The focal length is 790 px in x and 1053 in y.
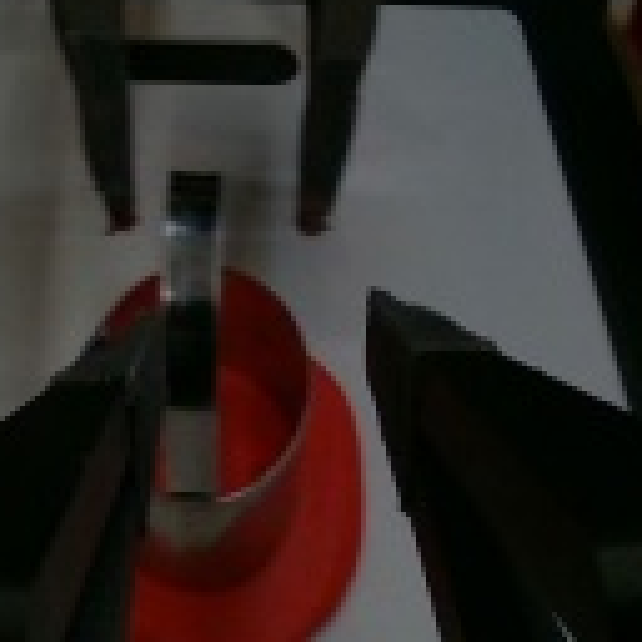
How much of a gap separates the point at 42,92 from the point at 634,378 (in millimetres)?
228

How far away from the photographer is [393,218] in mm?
289

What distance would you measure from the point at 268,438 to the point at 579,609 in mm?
149

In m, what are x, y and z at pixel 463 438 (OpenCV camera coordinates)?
(0.018, 0.011, 0.106)

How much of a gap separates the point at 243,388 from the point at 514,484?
0.146m

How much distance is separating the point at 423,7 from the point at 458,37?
2.1 centimetres

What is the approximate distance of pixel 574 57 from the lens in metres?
0.344

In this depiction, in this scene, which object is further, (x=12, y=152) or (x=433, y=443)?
(x=12, y=152)

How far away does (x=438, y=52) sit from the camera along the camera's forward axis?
336 mm

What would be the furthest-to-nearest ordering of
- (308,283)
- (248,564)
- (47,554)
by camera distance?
(308,283)
(248,564)
(47,554)

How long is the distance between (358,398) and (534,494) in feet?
0.535

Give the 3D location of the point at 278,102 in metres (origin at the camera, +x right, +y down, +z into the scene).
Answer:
(-0.017, -0.066, 0.312)

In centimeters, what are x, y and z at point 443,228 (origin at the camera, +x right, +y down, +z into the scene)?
(4.3, -2.5, 28.8)

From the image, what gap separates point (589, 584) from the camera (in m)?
0.079

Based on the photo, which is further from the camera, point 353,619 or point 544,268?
point 544,268

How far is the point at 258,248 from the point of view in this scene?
27.5 centimetres

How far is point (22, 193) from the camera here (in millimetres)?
274

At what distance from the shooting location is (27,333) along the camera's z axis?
24.6 centimetres

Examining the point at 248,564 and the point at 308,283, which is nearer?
the point at 248,564

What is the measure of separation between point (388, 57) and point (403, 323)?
0.221 meters

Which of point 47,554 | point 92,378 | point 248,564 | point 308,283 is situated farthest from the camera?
point 308,283

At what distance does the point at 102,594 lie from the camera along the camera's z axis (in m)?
0.110

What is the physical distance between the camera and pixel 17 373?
0.239m
